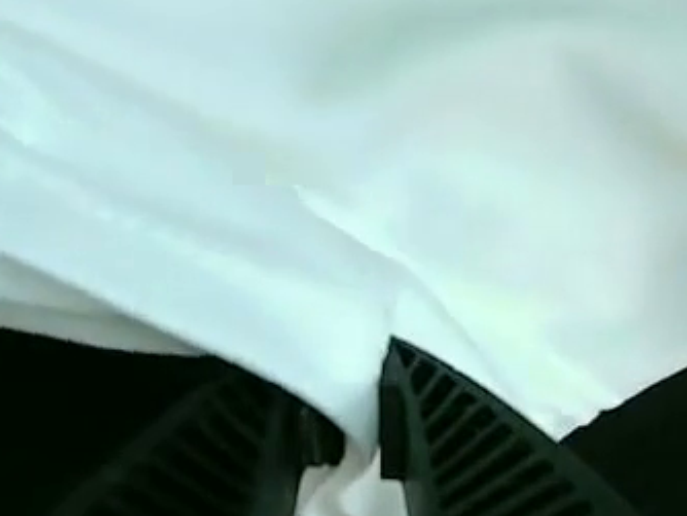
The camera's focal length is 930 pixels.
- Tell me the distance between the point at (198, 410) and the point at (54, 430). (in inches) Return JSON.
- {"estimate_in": 3.5}
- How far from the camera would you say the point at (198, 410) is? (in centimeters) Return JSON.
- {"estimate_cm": 11.1}
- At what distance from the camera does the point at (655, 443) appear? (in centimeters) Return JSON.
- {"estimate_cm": 20.2}
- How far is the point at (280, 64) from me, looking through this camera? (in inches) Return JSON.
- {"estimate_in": 6.2}
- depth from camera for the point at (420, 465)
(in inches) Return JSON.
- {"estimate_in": 4.0}
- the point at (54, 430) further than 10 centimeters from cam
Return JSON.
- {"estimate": true}
